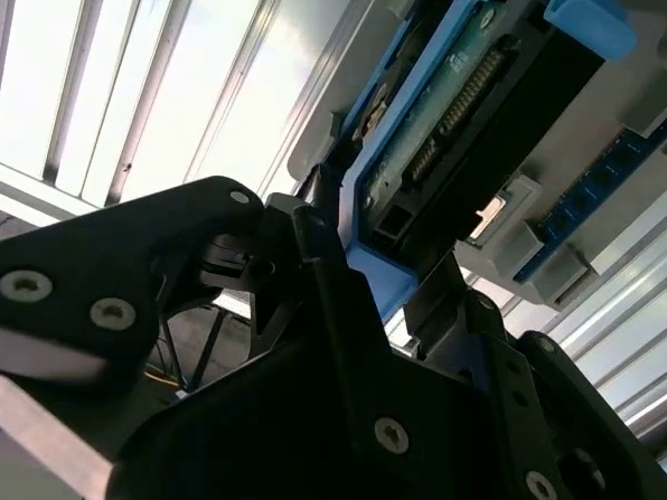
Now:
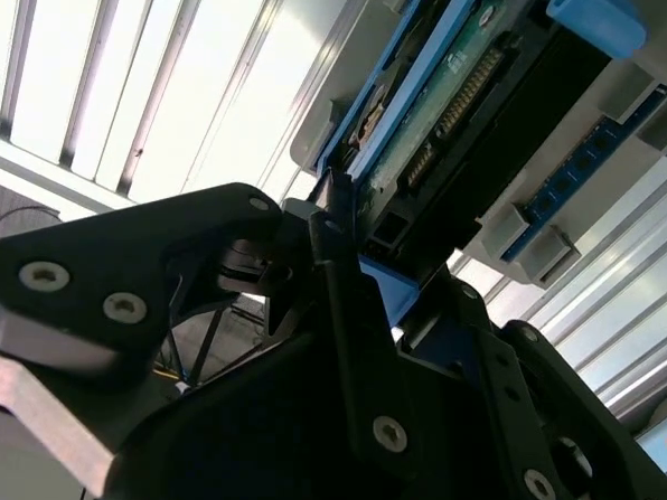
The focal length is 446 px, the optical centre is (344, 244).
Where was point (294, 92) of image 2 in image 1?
[293, 101]
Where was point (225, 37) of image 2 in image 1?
[217, 44]
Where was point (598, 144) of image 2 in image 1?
[619, 159]
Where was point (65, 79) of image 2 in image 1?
[47, 89]
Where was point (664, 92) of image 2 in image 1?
out of view
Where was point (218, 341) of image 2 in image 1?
[220, 347]
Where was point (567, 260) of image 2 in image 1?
[584, 281]
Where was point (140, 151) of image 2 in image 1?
[128, 166]
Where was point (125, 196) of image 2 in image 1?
hidden
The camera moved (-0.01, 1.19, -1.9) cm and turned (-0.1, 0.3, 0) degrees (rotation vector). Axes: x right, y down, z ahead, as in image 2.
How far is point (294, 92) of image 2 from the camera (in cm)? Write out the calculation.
In image 1: (293, 101)
Lens distortion: small
Without the rotation = (293, 101) rotated by (0.1, -0.3, 0) degrees = (291, 100)
Shift in y = 100 - 92 = 8 px, too small to triangulate
Depth ≈ 27.4 cm
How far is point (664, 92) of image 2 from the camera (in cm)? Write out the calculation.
In image 1: out of view, so can't triangulate
Depth ≈ 23.7 cm
